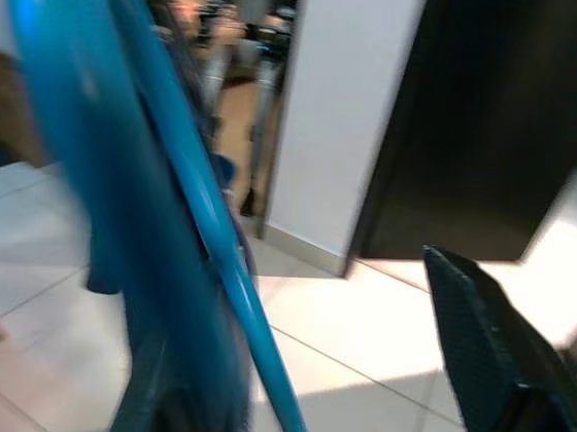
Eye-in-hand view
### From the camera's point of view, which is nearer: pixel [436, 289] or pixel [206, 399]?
pixel [206, 399]

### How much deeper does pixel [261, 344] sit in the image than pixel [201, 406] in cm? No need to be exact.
2

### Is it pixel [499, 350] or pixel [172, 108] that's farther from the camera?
pixel [172, 108]

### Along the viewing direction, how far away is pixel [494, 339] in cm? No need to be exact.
7

